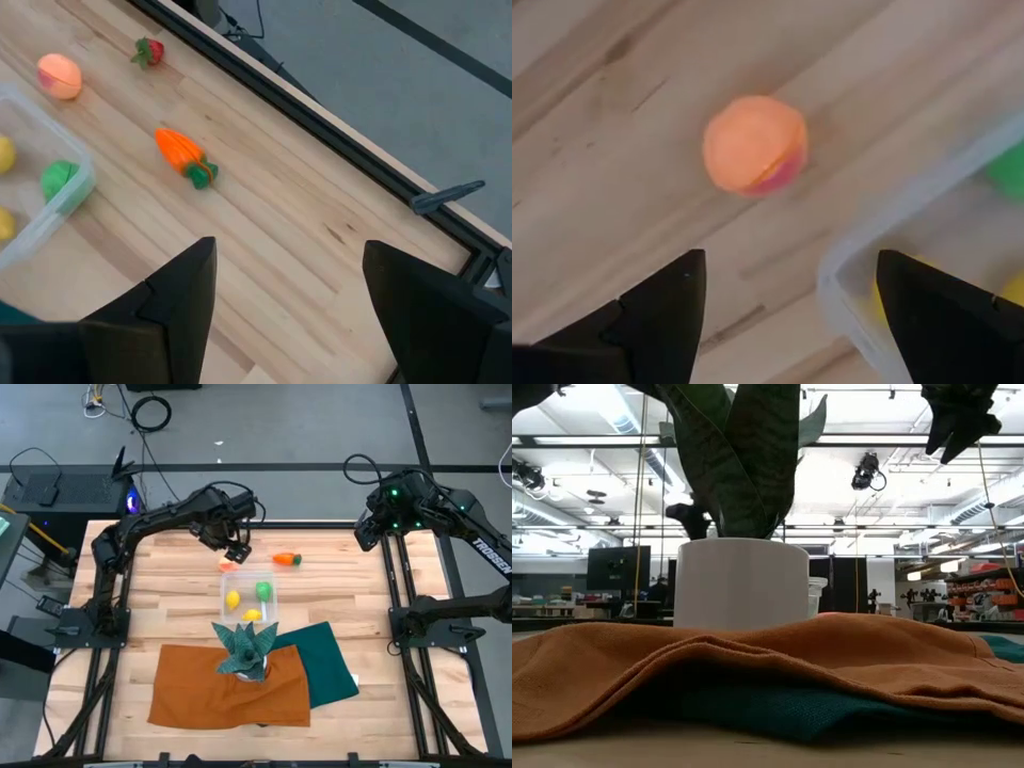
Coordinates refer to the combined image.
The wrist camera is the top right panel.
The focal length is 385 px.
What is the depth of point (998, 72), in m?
0.21
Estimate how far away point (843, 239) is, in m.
0.24
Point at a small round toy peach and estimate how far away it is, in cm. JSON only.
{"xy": [755, 145], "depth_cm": 18.1}
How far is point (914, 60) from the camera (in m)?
0.21
